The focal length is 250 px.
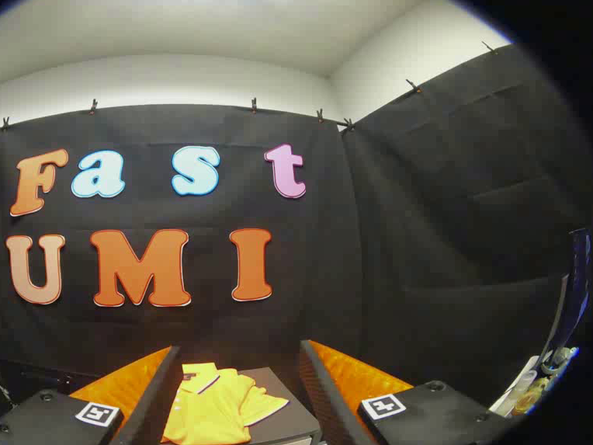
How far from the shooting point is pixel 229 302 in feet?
2.993

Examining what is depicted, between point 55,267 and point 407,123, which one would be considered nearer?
point 55,267

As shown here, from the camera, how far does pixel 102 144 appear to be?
0.845 meters

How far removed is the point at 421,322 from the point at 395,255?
0.359 m

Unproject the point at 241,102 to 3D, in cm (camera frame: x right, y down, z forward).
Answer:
(-27.5, -82.1, 132.3)

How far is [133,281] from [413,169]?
4.177 ft

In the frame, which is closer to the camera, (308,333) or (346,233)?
(308,333)

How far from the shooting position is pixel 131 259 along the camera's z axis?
77.8cm

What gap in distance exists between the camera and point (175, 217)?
898 millimetres

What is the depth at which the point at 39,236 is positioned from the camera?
0.615m

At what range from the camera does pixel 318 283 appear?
3.631 feet

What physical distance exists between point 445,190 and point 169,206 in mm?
1119

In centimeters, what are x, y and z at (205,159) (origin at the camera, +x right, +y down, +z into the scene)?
(-38.0, -32.1, 102.3)

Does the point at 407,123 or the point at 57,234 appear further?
the point at 407,123

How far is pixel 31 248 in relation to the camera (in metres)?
0.585

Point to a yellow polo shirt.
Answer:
(214, 410)

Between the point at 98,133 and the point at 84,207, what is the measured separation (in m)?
0.436

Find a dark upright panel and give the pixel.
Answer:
(577, 283)

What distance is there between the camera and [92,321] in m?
0.647
